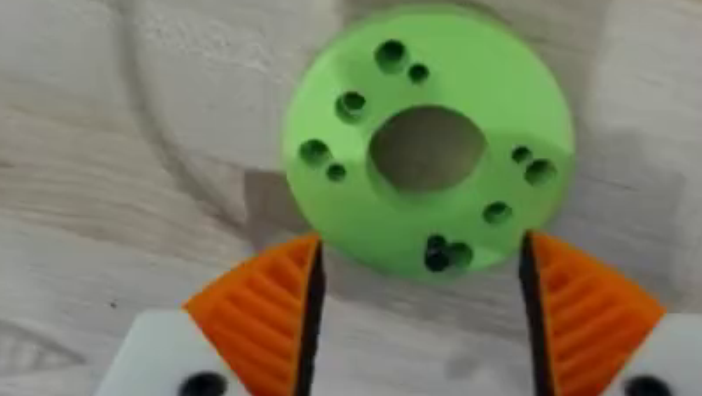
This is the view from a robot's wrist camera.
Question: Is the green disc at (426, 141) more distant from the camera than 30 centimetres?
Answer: No

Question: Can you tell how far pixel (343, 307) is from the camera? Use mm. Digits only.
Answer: 251

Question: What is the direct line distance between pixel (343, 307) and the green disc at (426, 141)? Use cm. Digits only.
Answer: 7.7

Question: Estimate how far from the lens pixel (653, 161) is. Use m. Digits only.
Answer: 0.211

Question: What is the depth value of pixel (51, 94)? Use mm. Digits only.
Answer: 221

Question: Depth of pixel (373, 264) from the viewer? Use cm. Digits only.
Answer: 21.6

